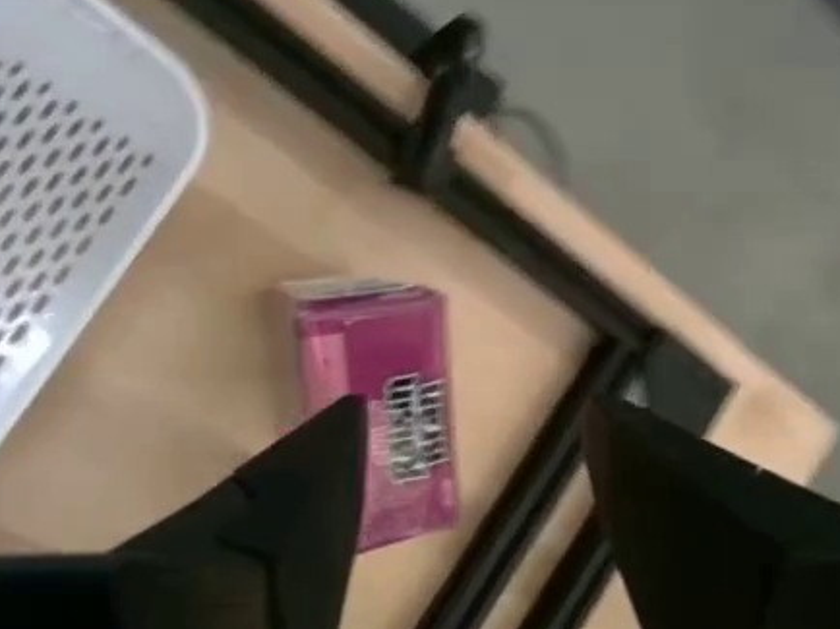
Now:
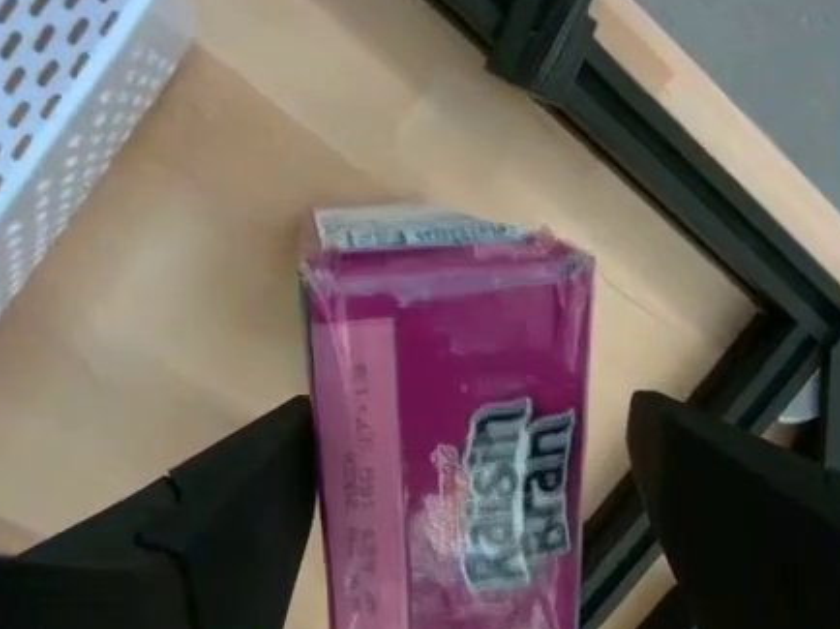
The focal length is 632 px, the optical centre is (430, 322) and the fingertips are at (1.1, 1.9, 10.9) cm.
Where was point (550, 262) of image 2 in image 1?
[424, 299]
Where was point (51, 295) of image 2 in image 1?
[80, 357]
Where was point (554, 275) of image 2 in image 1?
[426, 305]
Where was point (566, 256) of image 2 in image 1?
[432, 295]
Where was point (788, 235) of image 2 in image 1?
[604, 282]
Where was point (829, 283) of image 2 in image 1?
[633, 315]
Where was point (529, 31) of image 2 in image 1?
[416, 159]
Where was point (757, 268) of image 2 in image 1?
[588, 307]
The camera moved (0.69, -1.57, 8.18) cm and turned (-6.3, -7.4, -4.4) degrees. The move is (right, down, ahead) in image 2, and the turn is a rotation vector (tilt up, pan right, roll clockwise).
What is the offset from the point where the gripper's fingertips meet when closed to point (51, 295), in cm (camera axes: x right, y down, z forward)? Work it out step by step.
In image 1: (80, 357)
Lens distortion: small
With the camera's turn undone = (80, 357) rotated by (6.3, 7.4, 4.4) degrees = (180, 265)
Disparity in x = 180 - 51 = 129 px
Pixels from centre = 180 - 430 = -250 px
Depth = (focal length · move right - pixels from centre · move ahead) / disparity = (632 · 0.69 - (-250) · 8.18) / 129 = (436.08 - (-2045)) / 129 = 2481.08 / 129 = 19.2 cm
Right of the camera ≈ -11.7 cm
Down from the camera ≈ -0.8 cm
Offset = (right, down, depth) - fingertips = (-11.7, -0.8, 19.2) - (1.1, 1.9, 10.9) = (-12.8, -2.7, 8.3) cm
Would the fingertips close on that exact spot? no
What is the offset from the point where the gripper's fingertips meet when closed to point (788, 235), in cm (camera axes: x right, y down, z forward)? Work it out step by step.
In image 1: (604, 282)
Lens distortion: small
With the camera's turn undone = (604, 282) rotated by (6.3, 7.4, 4.4) degrees = (704, 226)
Disparity in x = 704 - 788 = -84 px
Pixels from centre = 704 - 430 = 274 px
Depth = (focal length · move right - pixels from centre · move ahead) / disparity = (632 · 0.69 - 274 · 8.18) / (-84) = (436.08 - 2241.32) / (-84) = -1805.24 / (-84) = 21.5 cm
Right of the camera ≈ 12.4 cm
Down from the camera ≈ -3.0 cm
Offset = (right, down, depth) - fingertips = (12.4, -3.0, 21.5) - (1.1, 1.9, 10.9) = (11.3, -4.9, 10.6) cm
Would the fingertips close on that exact spot? no
